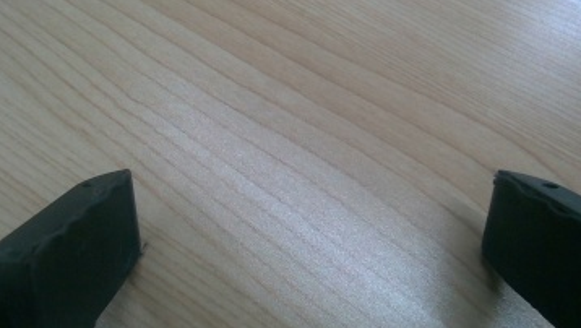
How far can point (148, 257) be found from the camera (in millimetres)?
93

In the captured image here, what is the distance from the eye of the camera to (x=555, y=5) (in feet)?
0.463

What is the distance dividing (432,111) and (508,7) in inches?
2.49

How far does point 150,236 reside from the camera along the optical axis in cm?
9.6

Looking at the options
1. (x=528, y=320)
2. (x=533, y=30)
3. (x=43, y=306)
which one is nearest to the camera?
(x=43, y=306)

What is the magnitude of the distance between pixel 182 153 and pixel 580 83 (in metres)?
0.136

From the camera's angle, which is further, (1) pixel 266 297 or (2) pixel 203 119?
(2) pixel 203 119

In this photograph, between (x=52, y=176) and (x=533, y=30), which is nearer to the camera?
(x=52, y=176)

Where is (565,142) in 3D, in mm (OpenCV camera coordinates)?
(86, -7, 113)

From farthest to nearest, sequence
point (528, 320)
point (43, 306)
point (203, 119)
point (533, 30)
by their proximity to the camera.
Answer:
1. point (533, 30)
2. point (203, 119)
3. point (528, 320)
4. point (43, 306)

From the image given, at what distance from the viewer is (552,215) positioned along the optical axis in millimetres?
69

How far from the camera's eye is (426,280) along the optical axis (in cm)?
9.3

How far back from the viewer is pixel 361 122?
0.374 feet

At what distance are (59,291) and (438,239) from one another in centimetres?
8.9

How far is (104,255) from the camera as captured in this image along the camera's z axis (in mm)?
69

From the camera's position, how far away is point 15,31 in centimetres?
12.8

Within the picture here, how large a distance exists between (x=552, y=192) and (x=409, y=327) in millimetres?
45

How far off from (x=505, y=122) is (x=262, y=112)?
79mm

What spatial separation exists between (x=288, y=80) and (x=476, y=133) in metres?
0.063

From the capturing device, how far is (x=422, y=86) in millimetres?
121

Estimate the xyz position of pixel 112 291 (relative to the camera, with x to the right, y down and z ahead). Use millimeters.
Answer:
(-37, 27, 72)

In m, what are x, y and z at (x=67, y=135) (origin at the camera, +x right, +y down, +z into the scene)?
(-0.071, -0.009, 0.109)
